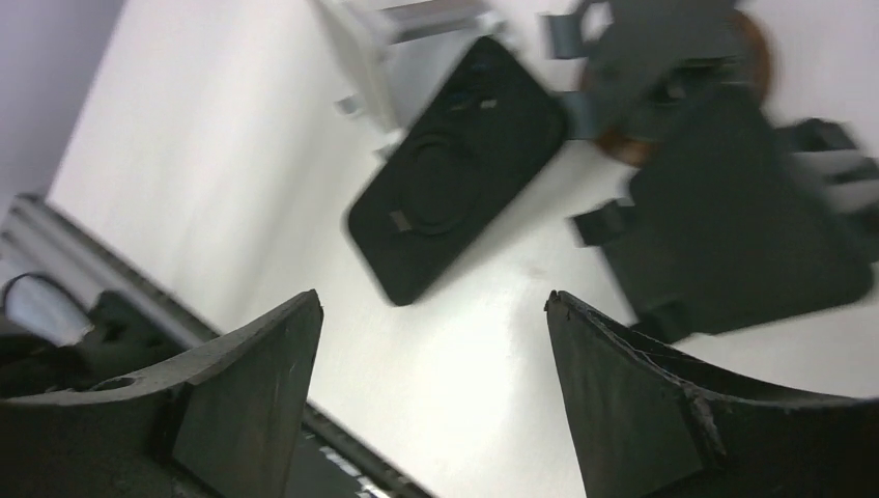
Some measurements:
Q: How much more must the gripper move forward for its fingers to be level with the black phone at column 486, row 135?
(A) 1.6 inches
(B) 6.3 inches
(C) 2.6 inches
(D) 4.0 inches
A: D
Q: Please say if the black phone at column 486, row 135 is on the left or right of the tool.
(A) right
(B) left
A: A
